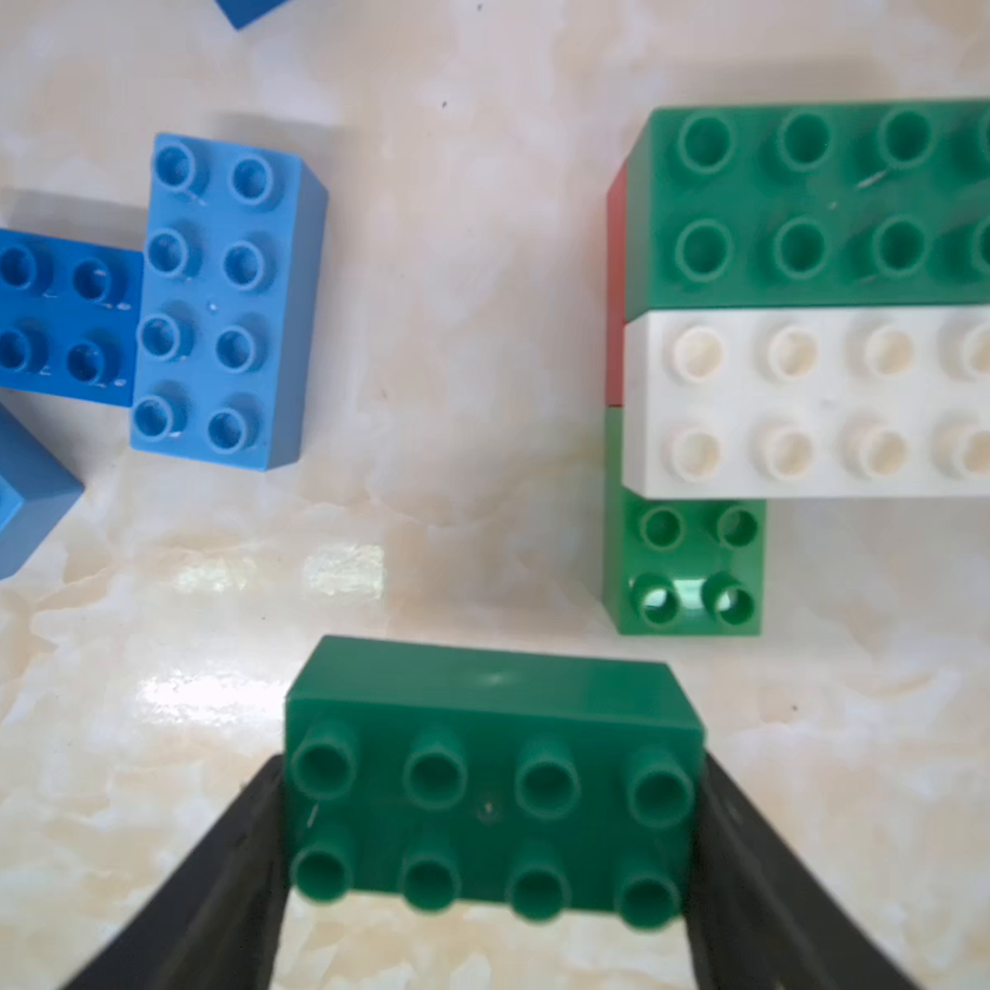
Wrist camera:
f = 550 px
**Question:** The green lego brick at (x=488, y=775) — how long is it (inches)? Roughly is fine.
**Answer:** 2

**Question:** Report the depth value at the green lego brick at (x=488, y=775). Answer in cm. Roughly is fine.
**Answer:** 8

